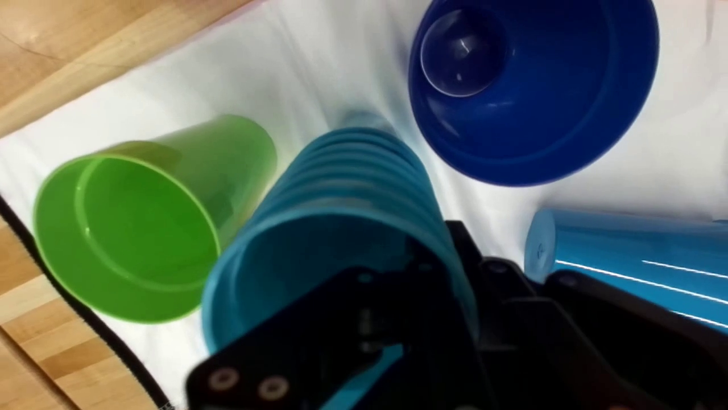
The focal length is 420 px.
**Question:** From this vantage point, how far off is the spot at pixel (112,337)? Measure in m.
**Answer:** 0.408 meters.

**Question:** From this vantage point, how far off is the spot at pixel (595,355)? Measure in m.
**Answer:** 0.084 meters.

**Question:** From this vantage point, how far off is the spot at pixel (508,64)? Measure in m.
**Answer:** 0.282 meters.

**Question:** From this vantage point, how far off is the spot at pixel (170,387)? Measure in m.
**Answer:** 0.428 meters.

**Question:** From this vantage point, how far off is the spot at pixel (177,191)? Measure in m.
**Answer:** 0.278 meters.

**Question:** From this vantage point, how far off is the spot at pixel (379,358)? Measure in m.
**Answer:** 0.124 meters.

